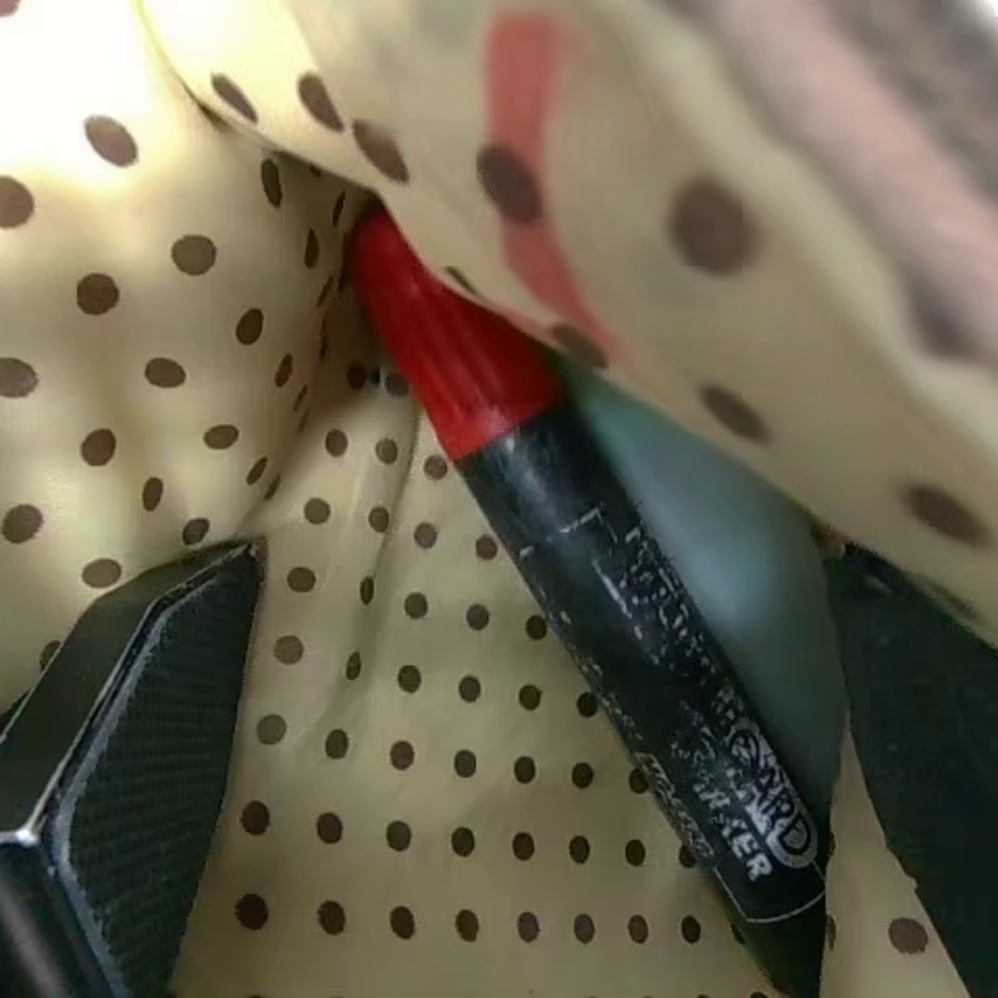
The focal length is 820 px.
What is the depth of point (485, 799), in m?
0.110
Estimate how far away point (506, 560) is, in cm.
11.8
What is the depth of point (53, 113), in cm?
6.8
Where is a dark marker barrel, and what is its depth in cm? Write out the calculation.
Position in the image: (616, 603)
Edge pixels: (555, 629), (667, 561)
Span in the image = √((667 − 555)² + (629 − 561)²) = 131 px
Real span ≈ 1.7 cm
Distance = focal length × real span / span in the image = 820 × 1.7 / 131 = 10.6 cm
